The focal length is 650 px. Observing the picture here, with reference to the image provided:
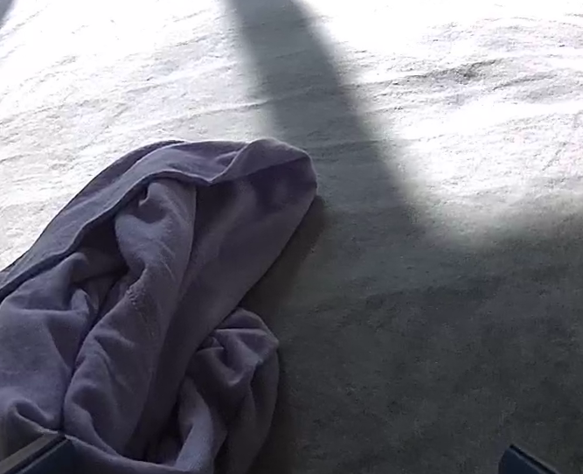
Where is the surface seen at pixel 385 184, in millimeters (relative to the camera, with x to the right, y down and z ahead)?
(45, -26, 316)

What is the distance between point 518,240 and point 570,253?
0.02 m

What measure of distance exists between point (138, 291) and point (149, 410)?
3.8 centimetres

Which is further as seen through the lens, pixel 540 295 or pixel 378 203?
pixel 378 203

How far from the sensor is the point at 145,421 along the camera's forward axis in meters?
0.20

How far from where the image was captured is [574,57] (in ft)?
1.26

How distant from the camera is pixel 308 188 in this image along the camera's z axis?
30.9 cm

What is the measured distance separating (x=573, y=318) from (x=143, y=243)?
161 millimetres

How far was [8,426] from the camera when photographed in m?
0.15

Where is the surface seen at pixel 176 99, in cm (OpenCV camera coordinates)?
(-7.5, -9.1, 41.9)

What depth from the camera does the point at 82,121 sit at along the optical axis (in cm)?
42.0

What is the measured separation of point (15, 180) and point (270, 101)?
16.6 centimetres

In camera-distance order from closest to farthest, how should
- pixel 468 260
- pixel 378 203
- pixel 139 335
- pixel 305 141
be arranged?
pixel 139 335
pixel 468 260
pixel 378 203
pixel 305 141

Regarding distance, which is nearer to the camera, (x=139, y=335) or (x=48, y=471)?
(x=48, y=471)

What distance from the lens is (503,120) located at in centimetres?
34.4

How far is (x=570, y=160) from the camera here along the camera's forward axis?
1.009 feet

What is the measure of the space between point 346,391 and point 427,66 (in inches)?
9.67

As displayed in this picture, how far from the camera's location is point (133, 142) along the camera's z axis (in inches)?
15.22

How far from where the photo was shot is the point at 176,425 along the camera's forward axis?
8.05 inches

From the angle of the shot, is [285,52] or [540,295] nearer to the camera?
[540,295]

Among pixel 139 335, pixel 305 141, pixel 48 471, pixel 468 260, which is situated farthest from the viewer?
pixel 305 141

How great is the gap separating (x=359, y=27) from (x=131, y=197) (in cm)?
27.0

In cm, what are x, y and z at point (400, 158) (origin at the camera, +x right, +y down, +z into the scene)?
(5.6, -4.1, 33.1)
